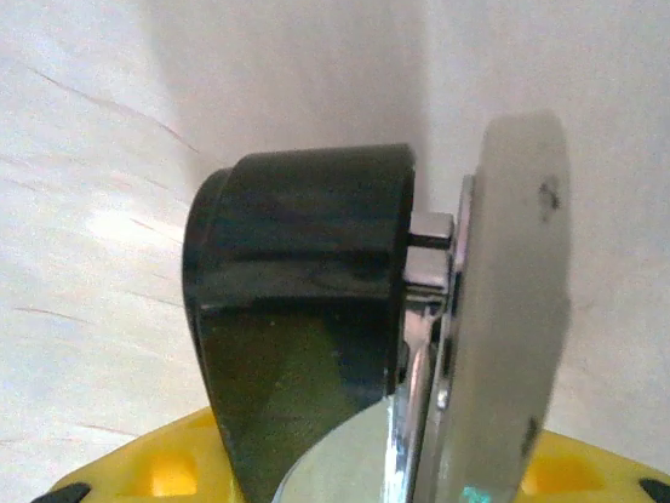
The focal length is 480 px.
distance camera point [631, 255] ~9.8 centimetres
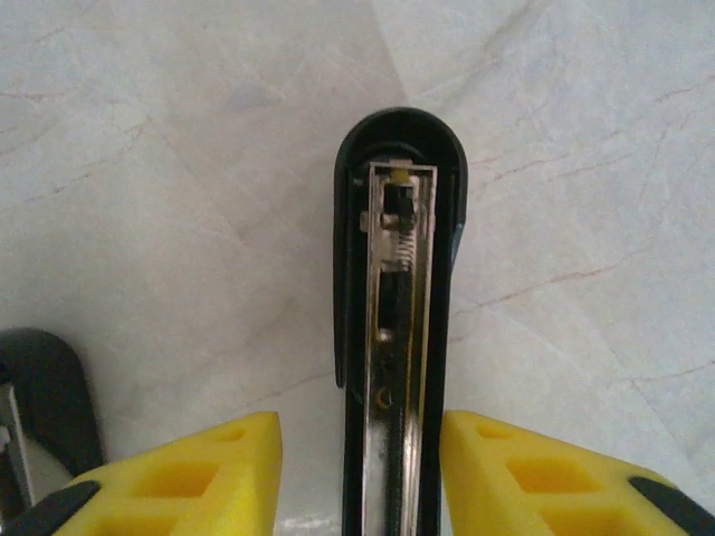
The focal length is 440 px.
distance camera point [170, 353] ~11.9 centimetres
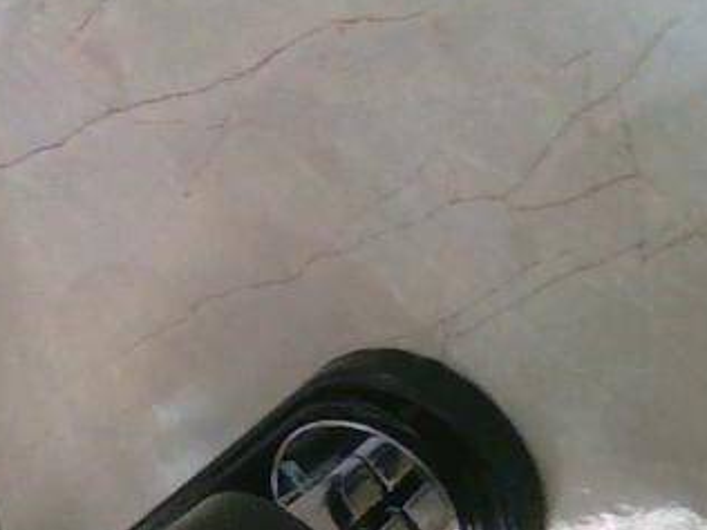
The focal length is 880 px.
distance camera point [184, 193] ~12.5 centimetres
